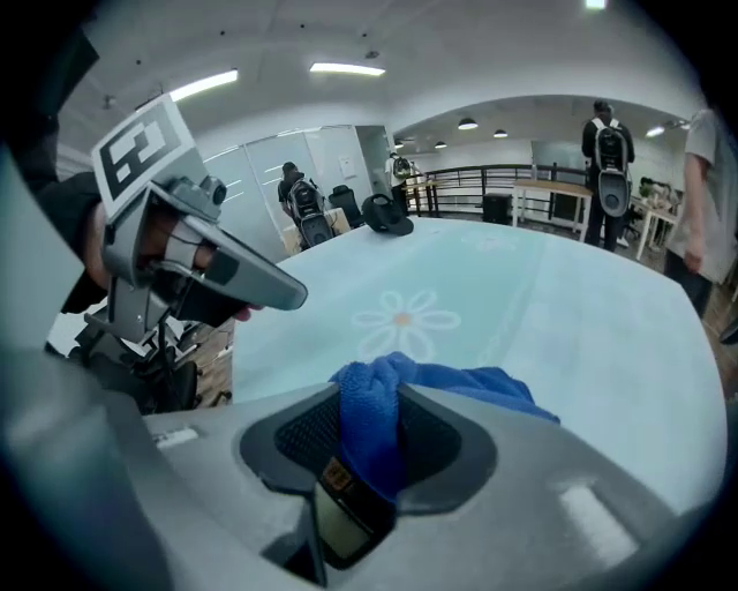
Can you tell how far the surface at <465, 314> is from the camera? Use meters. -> 0.221 meters
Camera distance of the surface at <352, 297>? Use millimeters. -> 321 millimeters
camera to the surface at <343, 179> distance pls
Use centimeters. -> 318.1 centimeters
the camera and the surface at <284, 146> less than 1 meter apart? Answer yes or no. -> no
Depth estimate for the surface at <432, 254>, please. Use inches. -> 15.4 inches
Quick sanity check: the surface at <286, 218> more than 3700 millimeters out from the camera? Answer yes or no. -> no
